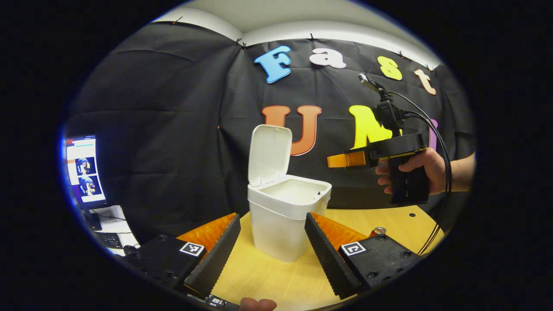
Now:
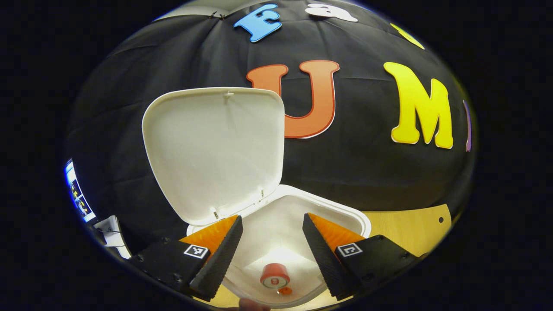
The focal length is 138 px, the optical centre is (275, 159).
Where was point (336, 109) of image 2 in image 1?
[316, 139]
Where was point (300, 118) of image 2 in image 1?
[294, 143]
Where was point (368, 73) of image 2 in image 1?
[338, 115]
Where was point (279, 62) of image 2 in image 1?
[285, 104]
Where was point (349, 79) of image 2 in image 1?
[326, 119]
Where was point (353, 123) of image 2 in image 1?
[325, 147]
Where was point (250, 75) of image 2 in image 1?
[264, 111]
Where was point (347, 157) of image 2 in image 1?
[321, 167]
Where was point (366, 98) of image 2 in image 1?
[334, 132]
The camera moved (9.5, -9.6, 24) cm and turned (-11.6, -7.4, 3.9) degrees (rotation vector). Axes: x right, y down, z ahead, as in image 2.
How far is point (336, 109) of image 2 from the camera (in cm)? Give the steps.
In image 1: (316, 139)
Lens distortion: too large to triangulate
Depth: about 34.1 cm
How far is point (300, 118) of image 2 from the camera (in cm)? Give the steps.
In image 1: (294, 143)
Lens distortion: too large to triangulate
Depth: about 38.9 cm
